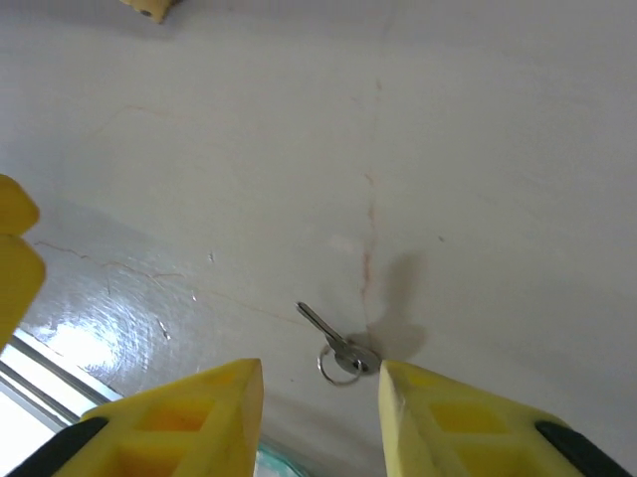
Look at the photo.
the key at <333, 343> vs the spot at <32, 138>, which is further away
I think the spot at <32, 138>.

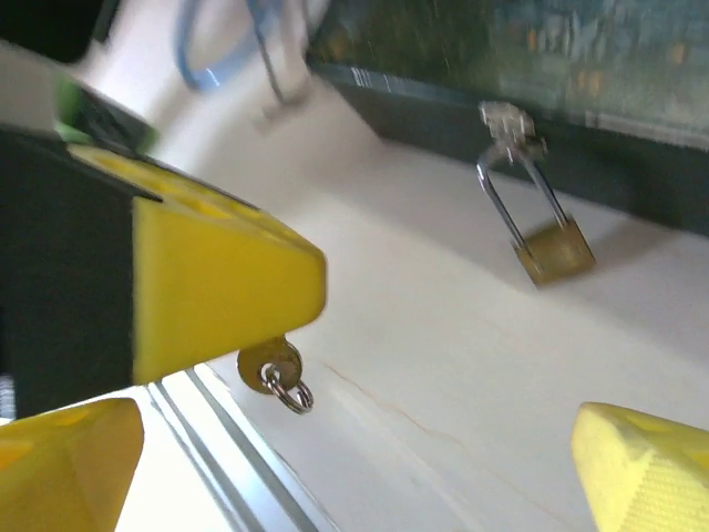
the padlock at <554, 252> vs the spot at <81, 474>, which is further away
I think the padlock at <554, 252>.

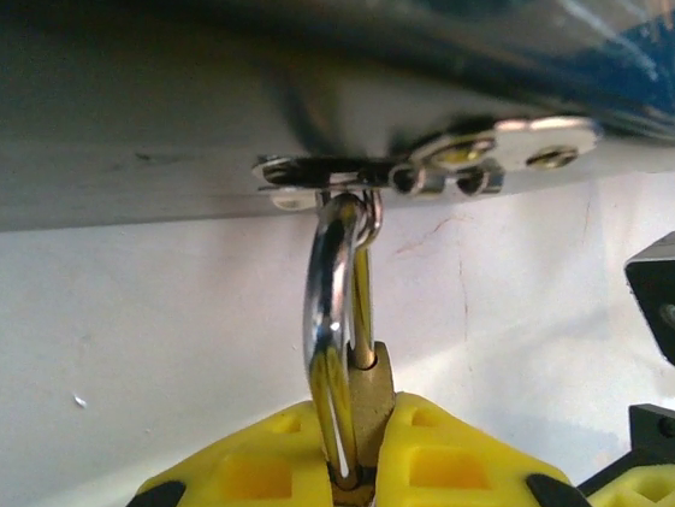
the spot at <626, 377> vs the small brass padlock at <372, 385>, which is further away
I think the spot at <626, 377>.

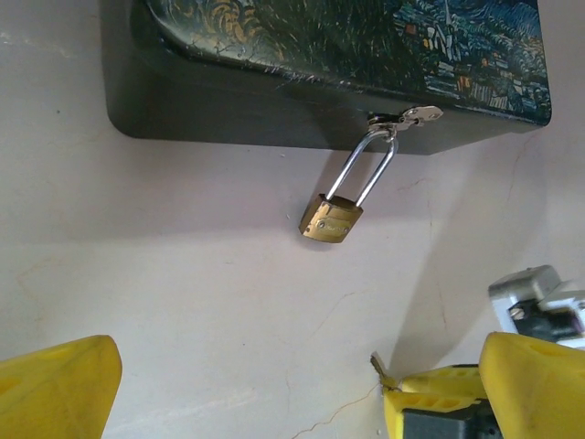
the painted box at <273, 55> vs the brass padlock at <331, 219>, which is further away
I think the brass padlock.

